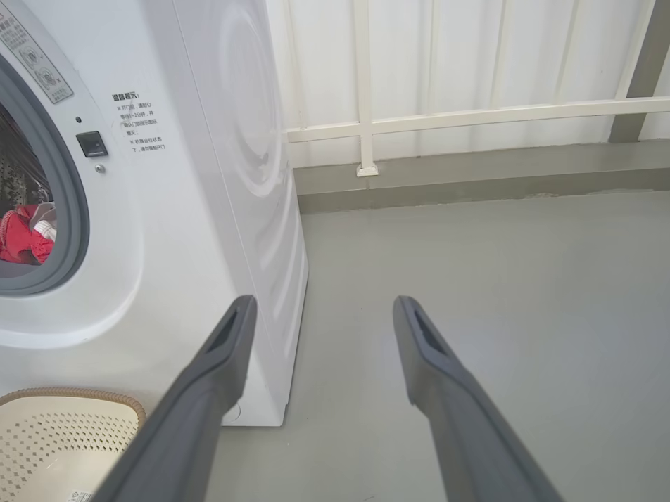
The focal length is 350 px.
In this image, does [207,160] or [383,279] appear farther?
[383,279]

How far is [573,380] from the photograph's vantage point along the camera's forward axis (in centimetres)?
52.2

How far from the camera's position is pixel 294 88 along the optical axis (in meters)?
0.920

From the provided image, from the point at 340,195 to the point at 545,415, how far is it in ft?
2.277

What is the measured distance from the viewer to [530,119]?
0.968m

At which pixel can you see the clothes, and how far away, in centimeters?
(12, 233), 39.6 centimeters

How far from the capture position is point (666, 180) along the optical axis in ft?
3.044

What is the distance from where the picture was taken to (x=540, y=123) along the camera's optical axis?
3.511 ft

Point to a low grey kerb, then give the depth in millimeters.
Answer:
(496,172), 992 millimeters

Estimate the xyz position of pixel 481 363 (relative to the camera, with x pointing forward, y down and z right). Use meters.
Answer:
(0.562, 0.181, 0.235)

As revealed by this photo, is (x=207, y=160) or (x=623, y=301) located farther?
(x=623, y=301)

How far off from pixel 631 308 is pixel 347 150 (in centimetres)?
78.4

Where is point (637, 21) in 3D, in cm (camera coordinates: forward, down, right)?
(85.9, -58.2, 76.6)

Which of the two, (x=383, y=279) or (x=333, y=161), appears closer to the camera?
(x=383, y=279)

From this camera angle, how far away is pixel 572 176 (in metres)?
0.943

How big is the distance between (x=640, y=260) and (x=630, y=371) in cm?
31.8

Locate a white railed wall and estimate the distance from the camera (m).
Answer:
(462, 114), 0.960 m

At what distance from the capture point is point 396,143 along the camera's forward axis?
43.40 inches

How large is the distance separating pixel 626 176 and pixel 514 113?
0.340m

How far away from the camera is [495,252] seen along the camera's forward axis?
2.619ft
